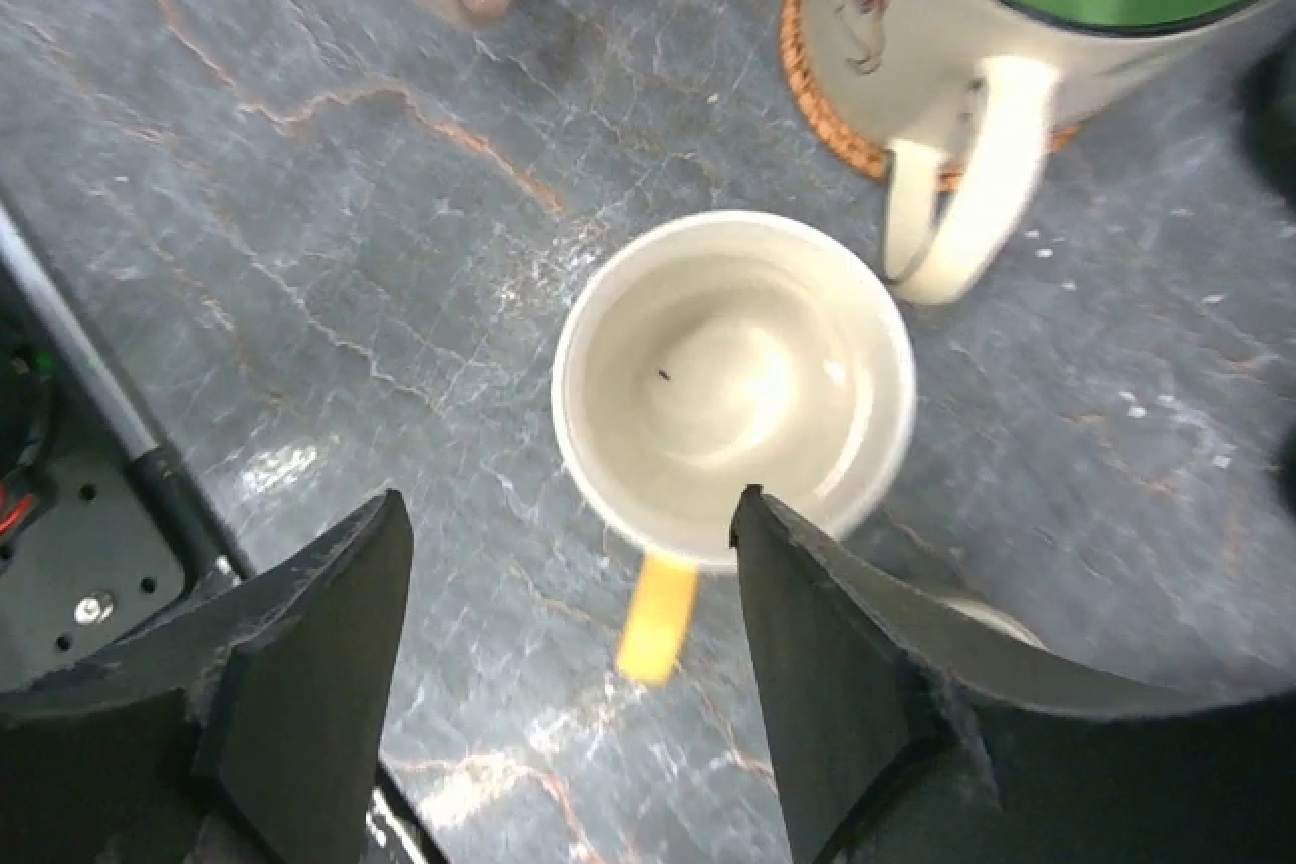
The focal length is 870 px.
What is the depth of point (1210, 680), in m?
0.287
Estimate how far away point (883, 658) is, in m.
0.083
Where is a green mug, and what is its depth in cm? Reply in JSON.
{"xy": [979, 31], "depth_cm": 18.5}
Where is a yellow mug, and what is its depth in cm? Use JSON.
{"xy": [732, 366], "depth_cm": 28.8}
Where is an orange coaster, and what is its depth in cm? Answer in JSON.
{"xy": [854, 149], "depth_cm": 28.6}
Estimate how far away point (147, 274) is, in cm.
31.6
